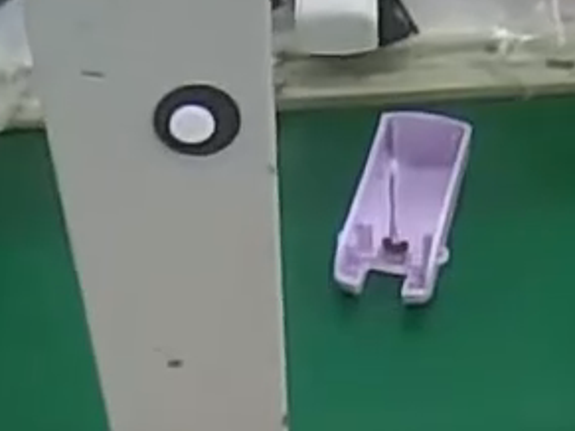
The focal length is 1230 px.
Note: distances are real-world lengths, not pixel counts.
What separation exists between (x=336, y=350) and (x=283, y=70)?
0.179 meters

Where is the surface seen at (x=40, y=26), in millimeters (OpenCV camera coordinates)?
(-40, -31, 202)

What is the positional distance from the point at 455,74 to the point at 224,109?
0.467 m

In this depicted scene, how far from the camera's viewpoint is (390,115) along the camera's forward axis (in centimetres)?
61.7

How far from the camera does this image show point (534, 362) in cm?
56.4

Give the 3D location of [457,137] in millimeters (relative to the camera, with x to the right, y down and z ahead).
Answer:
(83, -38, 605)

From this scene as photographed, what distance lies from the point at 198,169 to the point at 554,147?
428mm

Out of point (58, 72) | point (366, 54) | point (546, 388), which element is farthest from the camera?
point (366, 54)

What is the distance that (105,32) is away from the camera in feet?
0.669

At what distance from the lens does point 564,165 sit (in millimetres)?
616

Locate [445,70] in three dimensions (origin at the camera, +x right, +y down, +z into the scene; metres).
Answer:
(0.086, -0.079, 0.669)

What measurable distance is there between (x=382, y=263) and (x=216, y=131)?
1.169ft

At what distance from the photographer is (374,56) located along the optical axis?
2.161ft

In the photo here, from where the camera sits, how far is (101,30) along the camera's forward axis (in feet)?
0.668

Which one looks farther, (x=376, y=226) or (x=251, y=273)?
(x=376, y=226)

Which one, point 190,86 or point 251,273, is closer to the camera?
point 190,86

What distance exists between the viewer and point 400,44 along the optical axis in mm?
664

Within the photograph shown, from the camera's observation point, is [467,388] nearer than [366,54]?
Yes

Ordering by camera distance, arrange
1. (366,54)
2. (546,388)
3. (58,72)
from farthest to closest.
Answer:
(366,54) > (546,388) > (58,72)

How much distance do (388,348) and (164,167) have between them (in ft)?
1.161

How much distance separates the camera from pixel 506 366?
1.848 feet

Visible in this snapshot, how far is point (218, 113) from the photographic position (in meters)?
0.217

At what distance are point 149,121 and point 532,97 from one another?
46.9 cm
